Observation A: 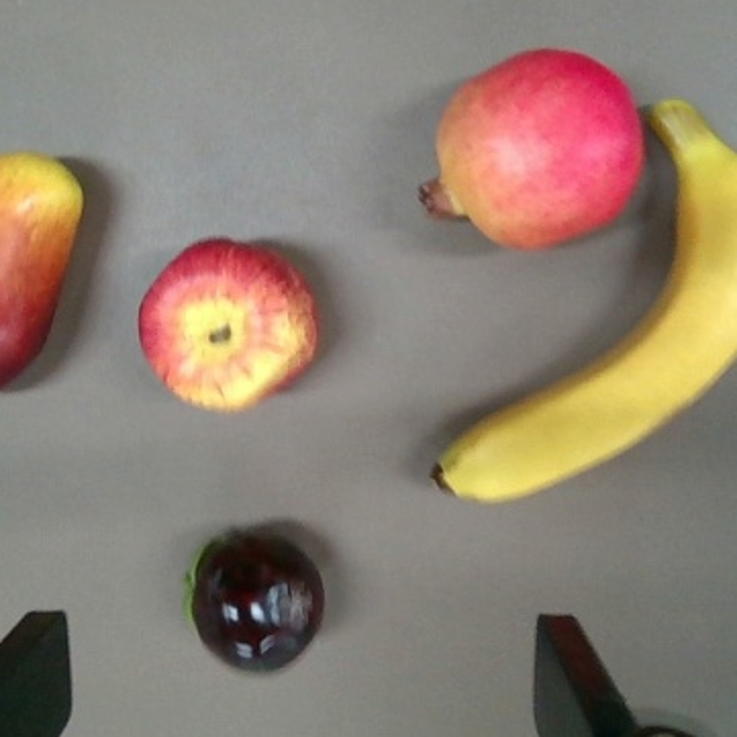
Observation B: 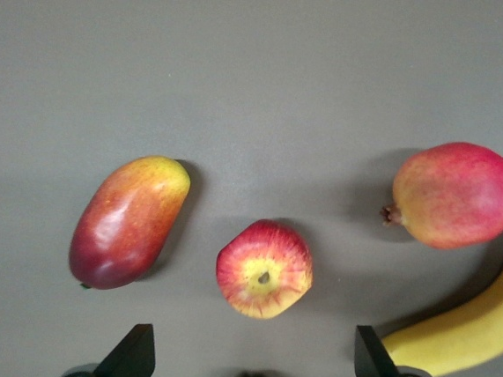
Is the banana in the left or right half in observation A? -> right
